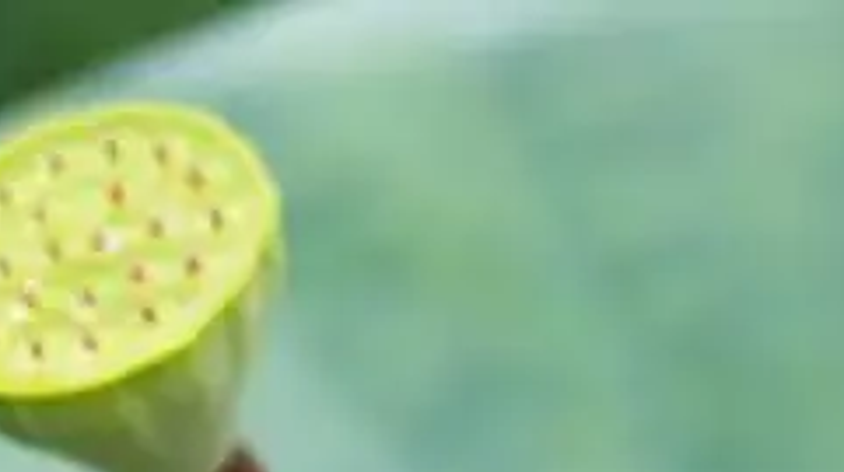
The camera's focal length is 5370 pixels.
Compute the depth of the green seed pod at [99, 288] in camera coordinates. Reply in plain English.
Roughly 86 centimeters.

